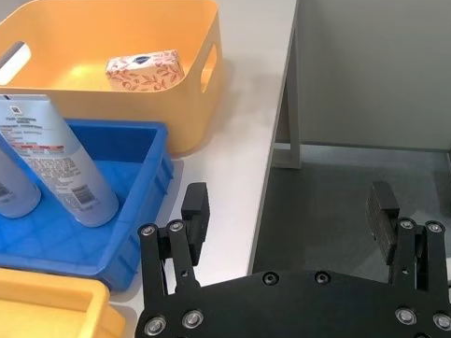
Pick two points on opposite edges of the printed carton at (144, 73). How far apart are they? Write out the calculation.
True size ≈ 8.8 cm
Endpoints: (108, 78), (181, 68)
Apparent size = √((181 − 108)² + (78 − 68)²) = 74 px
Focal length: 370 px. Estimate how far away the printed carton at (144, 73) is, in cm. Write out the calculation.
Depth = focal length × true size / apparent size = 370 × 8.8 / 74 = 44.0 cm
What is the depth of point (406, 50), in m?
0.949
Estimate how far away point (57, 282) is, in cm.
29.9
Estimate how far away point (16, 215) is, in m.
0.416
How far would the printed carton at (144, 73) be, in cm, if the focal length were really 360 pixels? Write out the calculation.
Depth = focal length × true size / apparent size = 360 × 8.8 / 74 = 42.8 cm
